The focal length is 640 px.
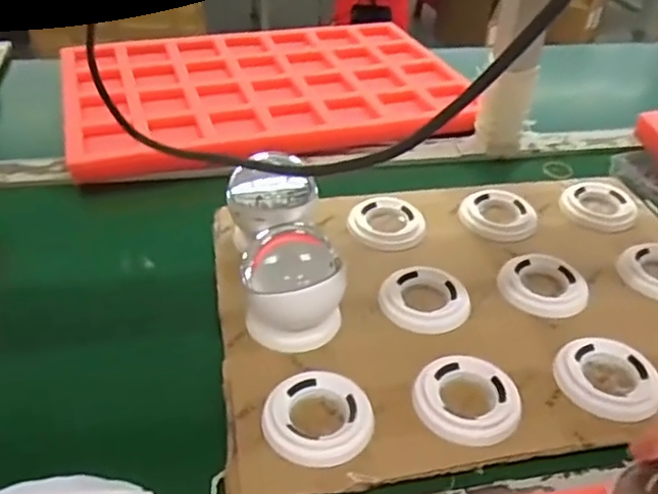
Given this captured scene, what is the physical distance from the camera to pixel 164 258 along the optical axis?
57.8cm

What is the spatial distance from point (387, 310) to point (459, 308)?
58 mm

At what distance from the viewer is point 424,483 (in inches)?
15.75

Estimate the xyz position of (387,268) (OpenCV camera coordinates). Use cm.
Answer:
(5.1, 1.9, 55.5)

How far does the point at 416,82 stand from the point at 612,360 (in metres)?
0.48

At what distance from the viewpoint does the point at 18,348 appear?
48.0 cm

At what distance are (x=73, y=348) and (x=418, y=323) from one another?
0.28 meters

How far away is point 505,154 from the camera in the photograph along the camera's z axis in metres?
0.74

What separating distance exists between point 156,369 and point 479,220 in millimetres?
323

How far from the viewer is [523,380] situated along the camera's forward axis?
0.45 m

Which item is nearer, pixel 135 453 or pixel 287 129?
pixel 135 453

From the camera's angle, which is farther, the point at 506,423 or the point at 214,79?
the point at 214,79

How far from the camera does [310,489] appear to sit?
0.39 metres

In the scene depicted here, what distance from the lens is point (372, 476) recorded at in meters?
0.40

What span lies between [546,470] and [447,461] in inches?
2.51

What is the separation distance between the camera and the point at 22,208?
0.61 meters

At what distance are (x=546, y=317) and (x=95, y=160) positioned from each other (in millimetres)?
464

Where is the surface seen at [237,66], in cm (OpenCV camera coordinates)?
(-12.3, -24.2, 85.5)

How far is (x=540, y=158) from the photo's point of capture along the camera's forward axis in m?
0.74

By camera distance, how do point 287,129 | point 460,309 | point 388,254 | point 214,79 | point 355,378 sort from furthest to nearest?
point 214,79, point 287,129, point 388,254, point 460,309, point 355,378

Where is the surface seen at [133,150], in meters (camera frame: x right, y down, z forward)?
(-0.208, -0.103, 0.678)

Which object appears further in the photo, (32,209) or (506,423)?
(32,209)

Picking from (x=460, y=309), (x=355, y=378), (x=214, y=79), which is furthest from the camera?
(x=214, y=79)
